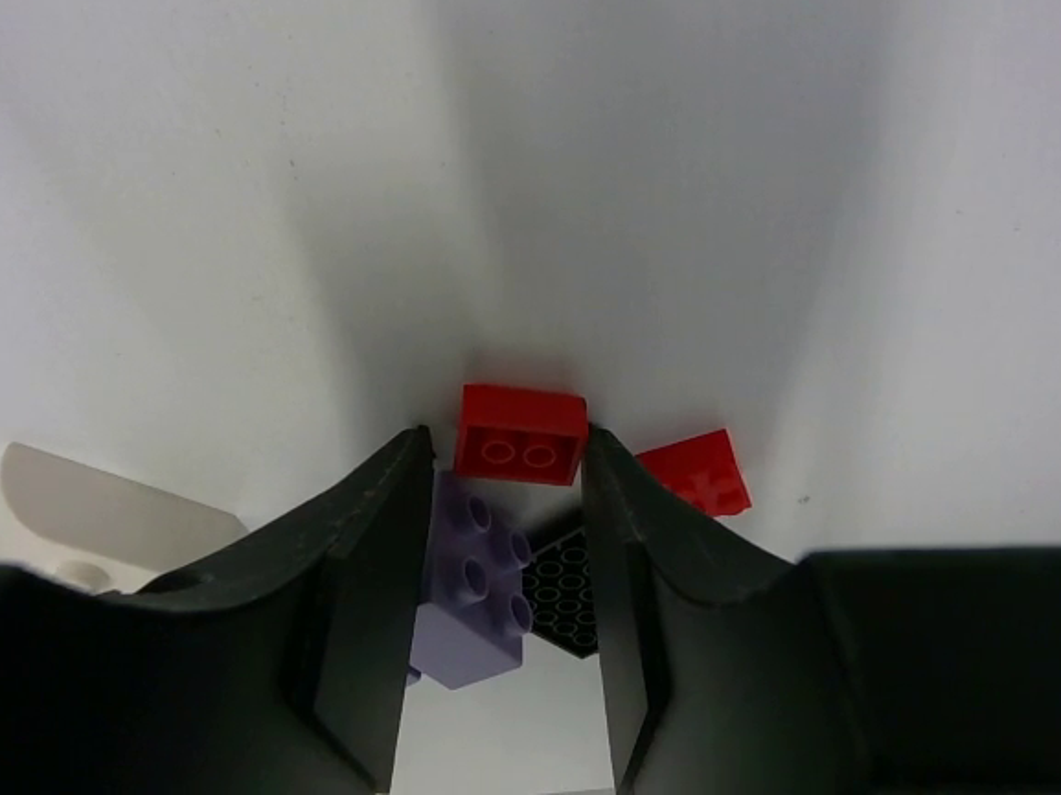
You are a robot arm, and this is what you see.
Prompt: Does the red brick @ (519,435) have a width above 4 centimeters? (yes/no)
Response: no

Prompt: For the lavender brick @ (469,584) to reach the location of the red brick @ (519,435), what distances along the camera's left/right, up/down and forward/back are needed?
Response: right 1.0 centimeters / up 2.9 centimeters / forward 0.1 centimeters

Prompt: Hey, the place where the black plate @ (563,591) is: how would the lavender brick @ (469,584) have to move to get there, in the camera's left/right, up/down and forward/back?
Response: right 2.0 centimeters / down 1.5 centimeters / forward 4.2 centimeters

